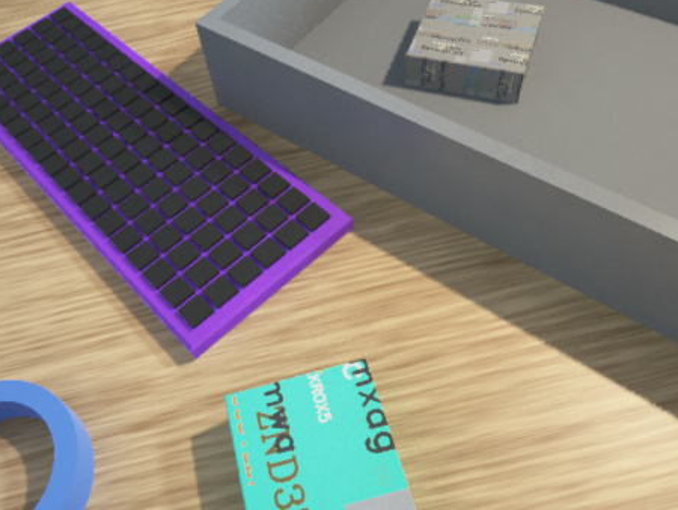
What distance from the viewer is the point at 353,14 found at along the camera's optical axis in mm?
547

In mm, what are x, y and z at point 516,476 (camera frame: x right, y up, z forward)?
(87, -110, 339)

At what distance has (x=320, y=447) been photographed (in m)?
0.32

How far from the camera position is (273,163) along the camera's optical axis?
0.45 meters

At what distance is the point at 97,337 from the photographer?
395 millimetres

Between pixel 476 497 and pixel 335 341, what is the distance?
11.1 cm

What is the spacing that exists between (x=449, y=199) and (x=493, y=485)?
16.4 centimetres

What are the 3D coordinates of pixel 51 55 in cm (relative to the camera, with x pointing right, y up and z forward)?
(-23.8, 16.5, 52.5)

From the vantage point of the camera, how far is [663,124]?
45.8cm

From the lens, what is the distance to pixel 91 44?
0.53 m

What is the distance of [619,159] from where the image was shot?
17.48 inches

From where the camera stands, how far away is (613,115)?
0.47 m

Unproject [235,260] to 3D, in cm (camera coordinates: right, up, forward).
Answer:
(-6.4, -0.3, 40.3)

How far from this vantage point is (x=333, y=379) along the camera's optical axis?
0.34 m
